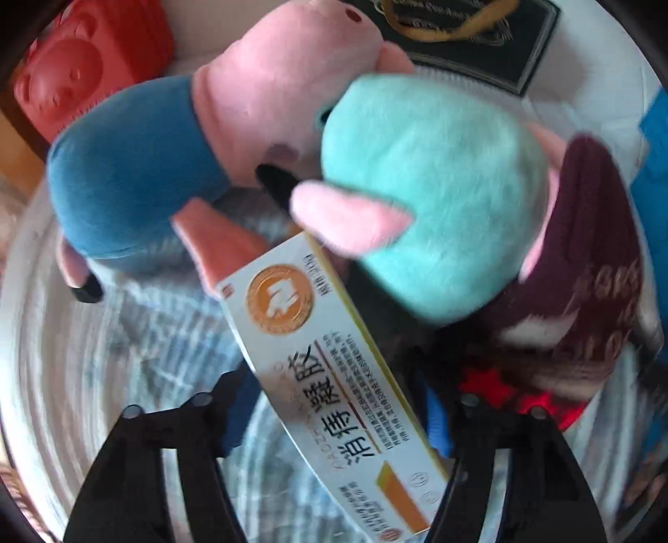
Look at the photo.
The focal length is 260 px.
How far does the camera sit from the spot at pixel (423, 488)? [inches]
3 inches.
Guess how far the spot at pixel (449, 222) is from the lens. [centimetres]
7 centimetres.
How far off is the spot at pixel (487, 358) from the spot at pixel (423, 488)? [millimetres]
66 millimetres.
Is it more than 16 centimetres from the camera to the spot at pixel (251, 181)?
No.
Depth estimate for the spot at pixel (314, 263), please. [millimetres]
92 millimetres.
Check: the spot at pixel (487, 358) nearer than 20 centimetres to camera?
Yes.
